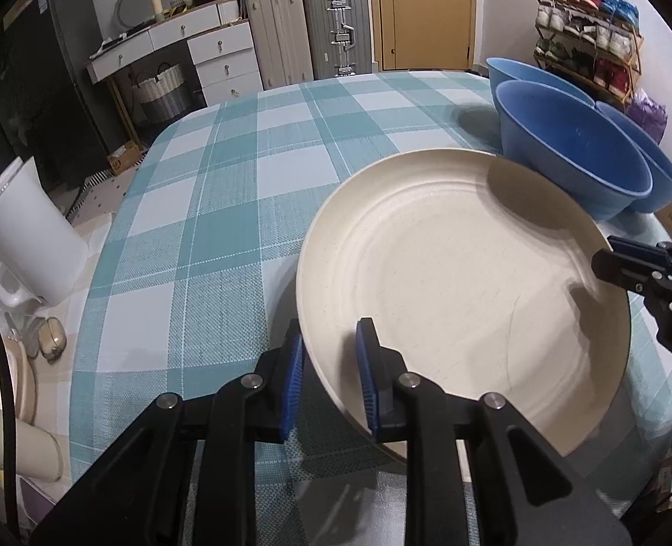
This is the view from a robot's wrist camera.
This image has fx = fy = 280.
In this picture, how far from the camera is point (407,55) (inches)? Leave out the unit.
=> 78.4
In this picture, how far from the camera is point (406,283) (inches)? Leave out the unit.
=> 7.2
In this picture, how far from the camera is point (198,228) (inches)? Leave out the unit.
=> 10.5
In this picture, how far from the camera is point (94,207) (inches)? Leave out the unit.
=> 51.0
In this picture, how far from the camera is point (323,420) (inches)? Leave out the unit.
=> 6.1
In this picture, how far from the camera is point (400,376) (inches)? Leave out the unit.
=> 3.2
